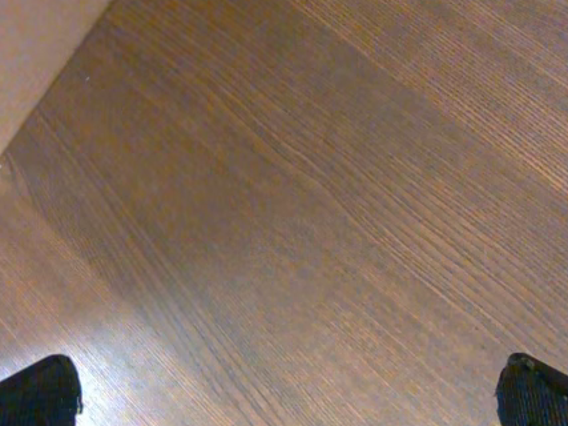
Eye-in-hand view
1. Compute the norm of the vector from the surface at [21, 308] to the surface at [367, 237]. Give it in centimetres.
32.0 centimetres
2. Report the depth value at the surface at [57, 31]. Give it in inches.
15.3 inches
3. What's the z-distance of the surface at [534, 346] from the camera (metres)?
0.287 metres
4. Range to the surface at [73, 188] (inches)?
15.6 inches
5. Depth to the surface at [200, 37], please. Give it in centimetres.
37.9 centimetres
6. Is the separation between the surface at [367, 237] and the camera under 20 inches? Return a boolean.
true
